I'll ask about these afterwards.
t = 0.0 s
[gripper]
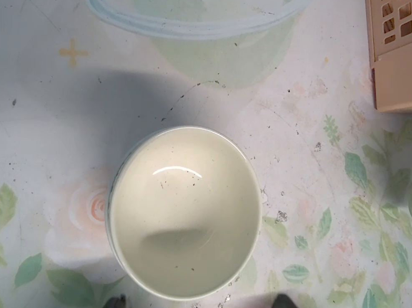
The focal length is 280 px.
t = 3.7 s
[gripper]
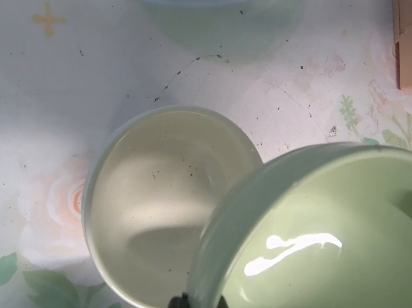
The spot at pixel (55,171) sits 21.1 cm from the camera.
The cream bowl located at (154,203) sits 22.9 cm from the camera.
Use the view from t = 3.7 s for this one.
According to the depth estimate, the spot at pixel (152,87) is 23.5 cm from the camera.
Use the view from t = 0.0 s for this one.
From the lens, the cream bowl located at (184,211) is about 26.4 cm away.
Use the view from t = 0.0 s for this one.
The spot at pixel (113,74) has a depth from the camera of 25.8 cm.
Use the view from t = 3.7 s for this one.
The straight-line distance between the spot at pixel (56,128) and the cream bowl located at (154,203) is 9.3 cm.
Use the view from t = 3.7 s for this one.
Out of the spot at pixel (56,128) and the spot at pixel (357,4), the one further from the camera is the spot at pixel (357,4).
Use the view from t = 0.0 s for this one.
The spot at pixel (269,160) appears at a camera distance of 31.9 cm.
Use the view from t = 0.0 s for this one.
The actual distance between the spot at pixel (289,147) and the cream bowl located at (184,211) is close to 14.5 cm.
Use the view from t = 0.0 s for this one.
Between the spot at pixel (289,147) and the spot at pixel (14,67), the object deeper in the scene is the spot at pixel (289,147).
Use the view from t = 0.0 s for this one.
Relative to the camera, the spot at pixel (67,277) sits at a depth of 24.1 cm.
